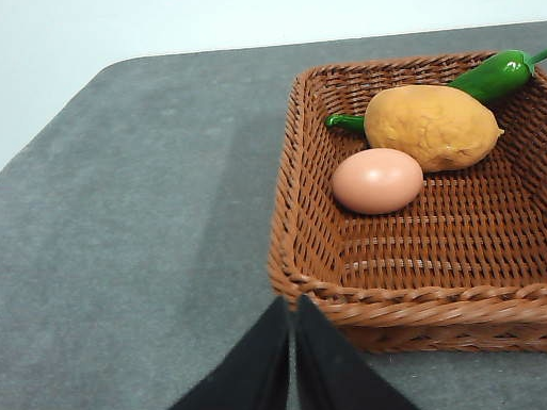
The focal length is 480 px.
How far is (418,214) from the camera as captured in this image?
318 mm

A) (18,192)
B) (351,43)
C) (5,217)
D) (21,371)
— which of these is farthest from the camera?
(351,43)

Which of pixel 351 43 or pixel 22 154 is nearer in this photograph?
pixel 22 154

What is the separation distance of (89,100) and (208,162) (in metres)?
0.258

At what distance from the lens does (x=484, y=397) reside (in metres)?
0.221

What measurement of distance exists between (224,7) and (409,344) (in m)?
0.572

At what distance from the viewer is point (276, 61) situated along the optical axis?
65.0 cm

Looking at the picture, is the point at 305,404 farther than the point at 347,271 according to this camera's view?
No

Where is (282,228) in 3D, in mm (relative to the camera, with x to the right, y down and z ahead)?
(4, 12, 240)

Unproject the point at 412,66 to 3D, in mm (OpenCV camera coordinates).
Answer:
(121, -122, 418)

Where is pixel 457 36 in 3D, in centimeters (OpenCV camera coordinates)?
(25.3, -23.1, 65.2)

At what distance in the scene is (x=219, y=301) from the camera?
0.290m

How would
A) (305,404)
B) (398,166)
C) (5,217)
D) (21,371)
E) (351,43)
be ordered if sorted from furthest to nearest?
(351,43)
(5,217)
(398,166)
(21,371)
(305,404)

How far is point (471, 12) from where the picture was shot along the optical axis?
66.9cm

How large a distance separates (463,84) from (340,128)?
0.337 ft

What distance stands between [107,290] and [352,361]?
0.821ft

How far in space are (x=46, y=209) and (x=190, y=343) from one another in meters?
0.200

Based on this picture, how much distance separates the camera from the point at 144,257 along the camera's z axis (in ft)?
1.088

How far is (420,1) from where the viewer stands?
66.2 centimetres

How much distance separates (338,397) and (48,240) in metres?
0.331

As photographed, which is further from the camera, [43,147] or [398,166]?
[43,147]

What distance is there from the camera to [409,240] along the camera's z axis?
0.299m

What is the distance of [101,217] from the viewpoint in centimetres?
37.7
